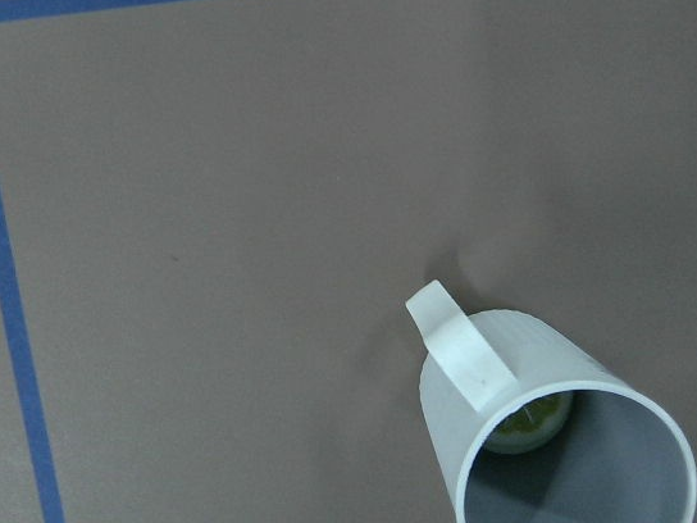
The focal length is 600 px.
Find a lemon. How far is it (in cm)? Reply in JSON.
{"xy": [540, 419], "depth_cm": 28.0}
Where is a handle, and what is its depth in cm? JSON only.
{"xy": [463, 353], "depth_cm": 20.6}
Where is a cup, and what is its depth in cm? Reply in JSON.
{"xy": [619, 464], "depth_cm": 24.6}
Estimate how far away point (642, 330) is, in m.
0.294
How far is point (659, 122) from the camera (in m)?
0.281
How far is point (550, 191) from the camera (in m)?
0.284
